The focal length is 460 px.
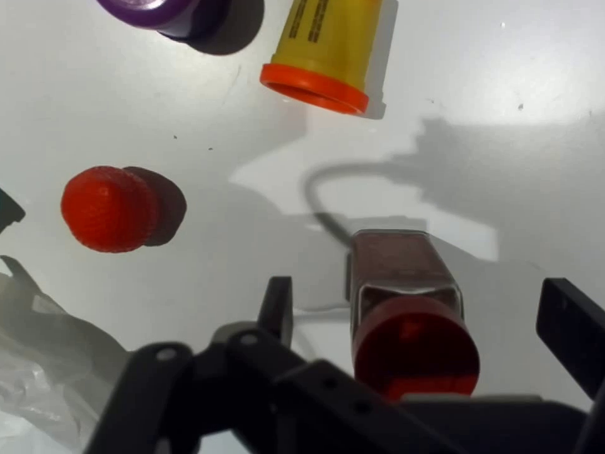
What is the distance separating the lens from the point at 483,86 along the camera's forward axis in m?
0.233

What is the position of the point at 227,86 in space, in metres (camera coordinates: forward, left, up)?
(0.244, 0.039, 0.073)

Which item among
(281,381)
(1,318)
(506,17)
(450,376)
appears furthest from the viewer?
(1,318)

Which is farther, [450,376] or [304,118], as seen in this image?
[304,118]

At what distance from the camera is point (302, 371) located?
9.5cm

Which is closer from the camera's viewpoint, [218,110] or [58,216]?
[218,110]

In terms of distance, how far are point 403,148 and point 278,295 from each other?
137mm

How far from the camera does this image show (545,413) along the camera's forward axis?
0.089 metres

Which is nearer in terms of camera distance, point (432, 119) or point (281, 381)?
point (281, 381)

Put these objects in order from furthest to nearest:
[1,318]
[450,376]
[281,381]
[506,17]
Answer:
[1,318], [506,17], [450,376], [281,381]

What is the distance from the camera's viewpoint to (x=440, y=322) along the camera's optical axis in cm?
15.6

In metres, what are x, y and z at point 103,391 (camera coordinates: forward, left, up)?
(0.269, 0.112, -0.094)

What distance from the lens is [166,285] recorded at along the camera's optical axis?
0.917 ft

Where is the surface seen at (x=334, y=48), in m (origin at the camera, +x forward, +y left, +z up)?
(0.193, -0.013, 0.074)

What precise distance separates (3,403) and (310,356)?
0.528 ft

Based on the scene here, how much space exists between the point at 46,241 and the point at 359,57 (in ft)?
0.676

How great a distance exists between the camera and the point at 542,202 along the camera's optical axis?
0.247 meters

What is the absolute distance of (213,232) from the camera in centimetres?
26.8

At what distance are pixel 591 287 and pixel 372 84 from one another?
17.2cm

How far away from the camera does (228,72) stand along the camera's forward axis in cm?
24.2

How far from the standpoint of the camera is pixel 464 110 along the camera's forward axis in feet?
0.778

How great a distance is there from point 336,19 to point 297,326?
17.1 centimetres
